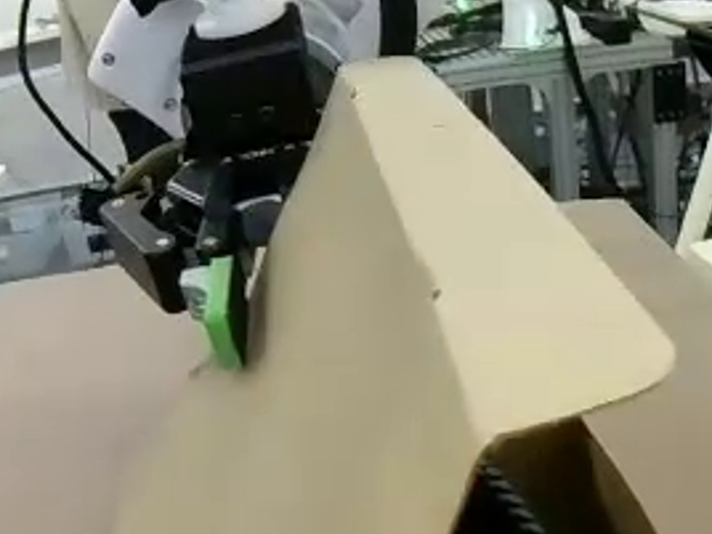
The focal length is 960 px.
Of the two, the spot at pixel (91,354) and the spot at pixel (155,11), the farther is the spot at pixel (91,354).
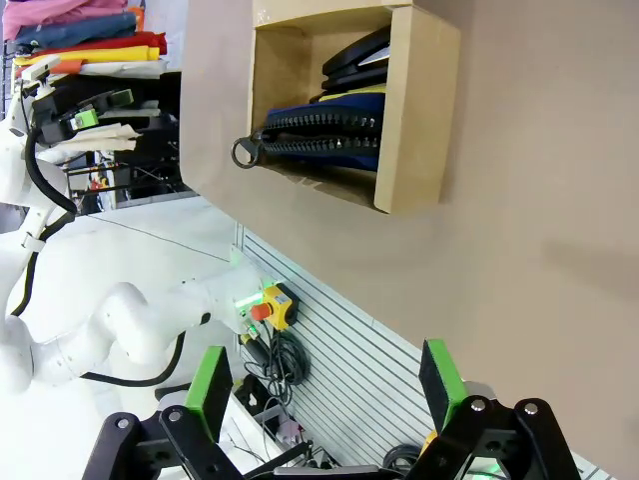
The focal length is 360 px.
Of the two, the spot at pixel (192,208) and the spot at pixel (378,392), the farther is the spot at pixel (192,208).
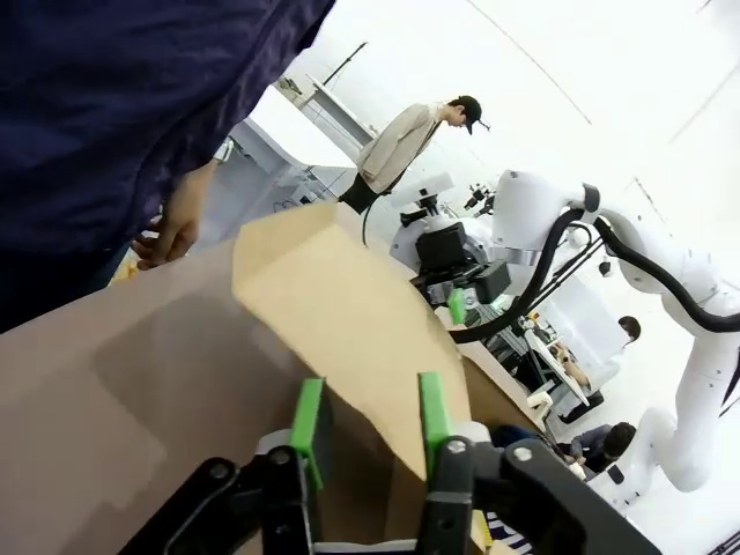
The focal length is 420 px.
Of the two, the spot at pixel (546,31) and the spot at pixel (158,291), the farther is the spot at pixel (546,31).
